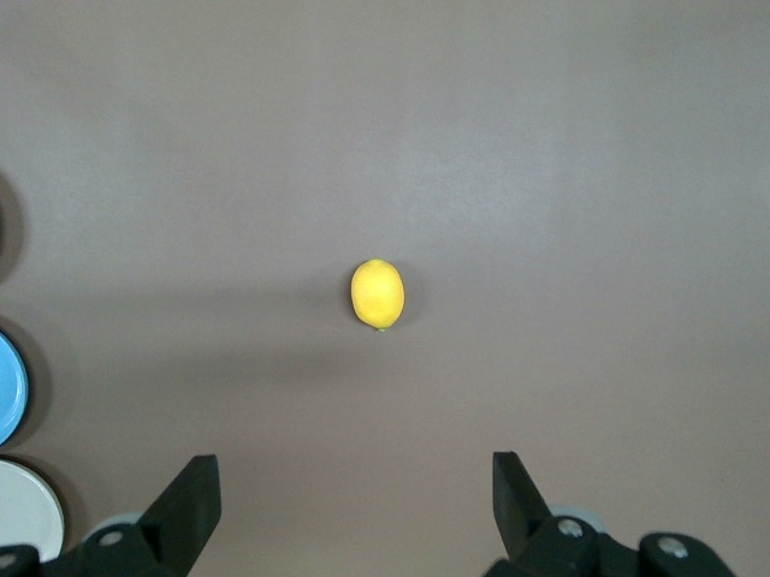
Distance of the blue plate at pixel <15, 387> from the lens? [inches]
About 23.7 in
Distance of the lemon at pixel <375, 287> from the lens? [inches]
About 21.0 in
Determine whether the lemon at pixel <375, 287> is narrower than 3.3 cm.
No
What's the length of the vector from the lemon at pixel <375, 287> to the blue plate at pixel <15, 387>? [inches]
About 19.5 in
